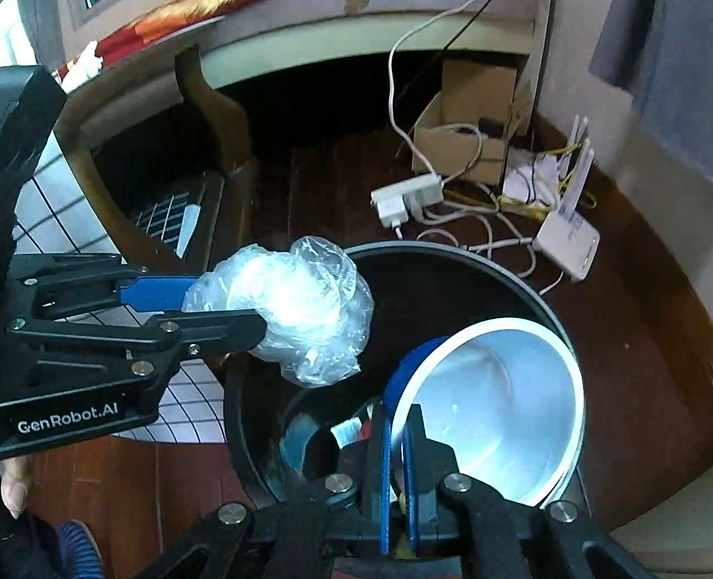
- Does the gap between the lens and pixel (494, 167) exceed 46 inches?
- no
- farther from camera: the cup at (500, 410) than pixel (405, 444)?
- yes
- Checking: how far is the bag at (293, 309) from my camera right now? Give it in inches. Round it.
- approx. 6 inches
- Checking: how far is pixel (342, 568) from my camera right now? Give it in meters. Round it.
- approx. 0.13 meters
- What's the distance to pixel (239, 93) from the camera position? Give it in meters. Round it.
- approx. 0.72 meters
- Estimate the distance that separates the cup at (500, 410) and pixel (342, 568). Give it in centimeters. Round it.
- approx. 12 centimeters
